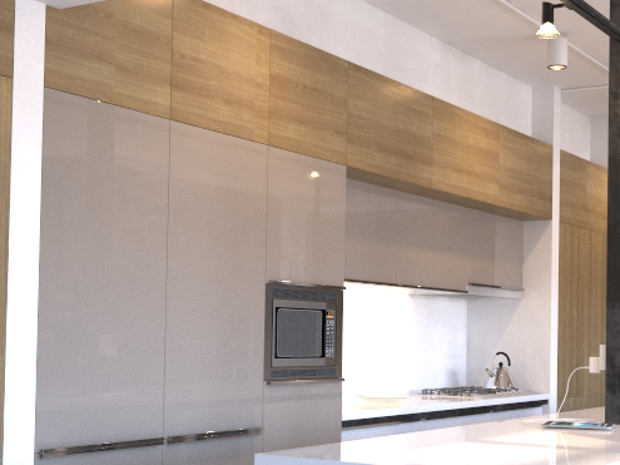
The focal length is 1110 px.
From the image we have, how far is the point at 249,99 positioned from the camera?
4.49m

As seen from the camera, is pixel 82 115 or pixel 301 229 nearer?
pixel 82 115

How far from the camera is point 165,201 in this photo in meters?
4.05

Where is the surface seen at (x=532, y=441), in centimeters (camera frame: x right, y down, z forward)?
(68, 63, 331)

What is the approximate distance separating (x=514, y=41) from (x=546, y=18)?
2.54 meters

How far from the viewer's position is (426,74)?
6.08 meters

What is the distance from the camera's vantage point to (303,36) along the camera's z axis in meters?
5.10

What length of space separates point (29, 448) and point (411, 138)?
2.78m

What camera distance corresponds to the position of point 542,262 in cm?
716

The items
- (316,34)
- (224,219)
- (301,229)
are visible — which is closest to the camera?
(224,219)

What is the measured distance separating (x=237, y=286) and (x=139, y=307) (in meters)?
0.56

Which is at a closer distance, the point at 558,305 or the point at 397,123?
the point at 397,123

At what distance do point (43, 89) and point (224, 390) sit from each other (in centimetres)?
137

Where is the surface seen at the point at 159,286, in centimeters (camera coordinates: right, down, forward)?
(-54, 19, 401)

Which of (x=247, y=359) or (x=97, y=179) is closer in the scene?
(x=97, y=179)

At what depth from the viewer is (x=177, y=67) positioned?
4.14 metres

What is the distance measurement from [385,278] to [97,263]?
89.4 inches

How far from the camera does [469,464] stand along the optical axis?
270 centimetres

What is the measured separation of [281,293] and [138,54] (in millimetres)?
1206

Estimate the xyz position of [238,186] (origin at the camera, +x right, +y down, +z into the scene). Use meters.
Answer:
(-0.28, -0.18, 4.41)

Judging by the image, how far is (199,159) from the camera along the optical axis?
422 cm

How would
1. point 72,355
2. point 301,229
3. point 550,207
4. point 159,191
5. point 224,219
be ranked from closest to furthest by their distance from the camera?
1. point 72,355
2. point 159,191
3. point 224,219
4. point 301,229
5. point 550,207

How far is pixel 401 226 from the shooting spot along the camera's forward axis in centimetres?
590
